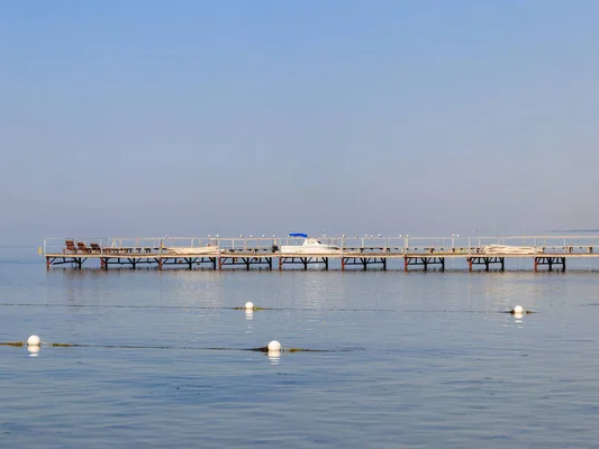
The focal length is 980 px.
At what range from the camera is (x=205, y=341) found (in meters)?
35.8

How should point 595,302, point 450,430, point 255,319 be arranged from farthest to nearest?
1. point 595,302
2. point 255,319
3. point 450,430

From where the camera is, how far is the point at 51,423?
20.8m

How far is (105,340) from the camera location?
3635 centimetres

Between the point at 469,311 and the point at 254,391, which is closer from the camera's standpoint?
the point at 254,391

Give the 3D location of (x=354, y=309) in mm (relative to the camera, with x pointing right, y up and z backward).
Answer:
(2853, -4398, -50946)

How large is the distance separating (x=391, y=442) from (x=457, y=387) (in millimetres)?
6397

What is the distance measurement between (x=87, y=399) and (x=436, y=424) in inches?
335

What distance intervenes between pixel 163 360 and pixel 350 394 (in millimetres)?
8324

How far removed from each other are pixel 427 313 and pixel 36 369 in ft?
78.9

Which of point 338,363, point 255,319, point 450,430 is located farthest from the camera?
point 255,319

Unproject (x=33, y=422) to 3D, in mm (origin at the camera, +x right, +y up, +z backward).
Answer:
(-5669, -4223, -20906)

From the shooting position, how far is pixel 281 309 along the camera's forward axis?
51091mm

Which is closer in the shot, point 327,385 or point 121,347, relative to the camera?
point 327,385

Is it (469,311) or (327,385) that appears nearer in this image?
(327,385)

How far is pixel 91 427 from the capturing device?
805 inches

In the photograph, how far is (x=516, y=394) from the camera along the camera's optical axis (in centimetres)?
2389

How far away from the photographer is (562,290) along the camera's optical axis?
2541 inches

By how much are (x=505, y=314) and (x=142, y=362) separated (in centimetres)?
2191

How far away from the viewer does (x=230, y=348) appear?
3349 centimetres

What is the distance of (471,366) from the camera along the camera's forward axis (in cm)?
2884

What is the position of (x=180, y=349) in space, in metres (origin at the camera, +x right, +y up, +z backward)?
(-4.04, -4.25, -33.33)

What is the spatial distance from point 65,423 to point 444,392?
9.20 metres
